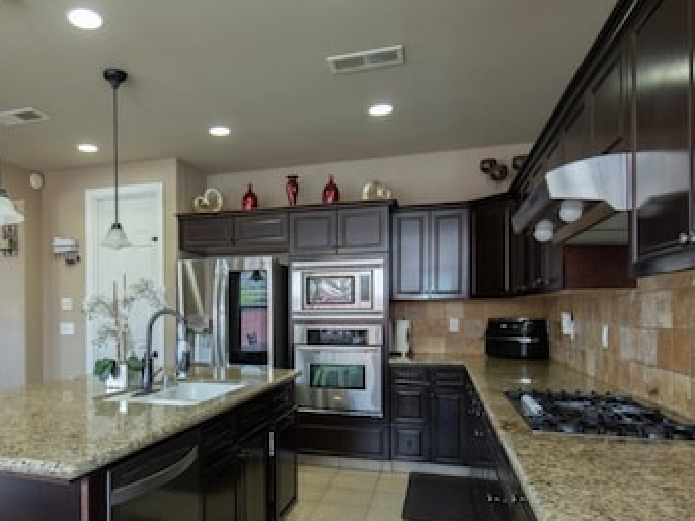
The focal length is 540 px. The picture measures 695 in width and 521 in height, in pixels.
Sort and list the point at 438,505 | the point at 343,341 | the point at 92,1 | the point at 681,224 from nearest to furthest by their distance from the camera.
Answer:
the point at 681,224 → the point at 92,1 → the point at 438,505 → the point at 343,341

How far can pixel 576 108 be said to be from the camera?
2669mm

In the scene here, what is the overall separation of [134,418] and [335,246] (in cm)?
313

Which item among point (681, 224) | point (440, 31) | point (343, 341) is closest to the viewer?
point (681, 224)

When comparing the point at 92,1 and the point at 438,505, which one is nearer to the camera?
the point at 92,1

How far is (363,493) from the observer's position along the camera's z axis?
398 cm

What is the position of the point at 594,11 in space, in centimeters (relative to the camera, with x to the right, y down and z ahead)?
(111, -115, 298)

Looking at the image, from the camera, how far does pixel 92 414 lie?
191cm

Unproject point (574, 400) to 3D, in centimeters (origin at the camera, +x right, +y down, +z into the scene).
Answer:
(93, 61, 251)

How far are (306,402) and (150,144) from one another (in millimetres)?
2604

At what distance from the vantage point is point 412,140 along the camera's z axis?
16.2 ft

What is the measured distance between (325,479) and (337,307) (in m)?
1.44

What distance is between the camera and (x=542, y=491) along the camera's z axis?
4.32ft

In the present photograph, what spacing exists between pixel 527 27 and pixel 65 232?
4292 mm

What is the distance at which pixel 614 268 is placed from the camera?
9.28 ft

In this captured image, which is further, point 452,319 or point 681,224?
point 452,319

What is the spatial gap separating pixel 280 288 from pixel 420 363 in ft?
4.41

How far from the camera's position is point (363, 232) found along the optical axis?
482 centimetres

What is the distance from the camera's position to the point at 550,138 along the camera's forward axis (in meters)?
3.26

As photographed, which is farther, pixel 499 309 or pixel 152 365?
pixel 499 309

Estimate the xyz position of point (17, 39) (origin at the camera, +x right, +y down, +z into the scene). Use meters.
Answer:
(-1.71, -1.15, 2.66)

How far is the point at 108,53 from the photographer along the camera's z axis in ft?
9.54

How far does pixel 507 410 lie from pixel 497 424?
12.9 inches
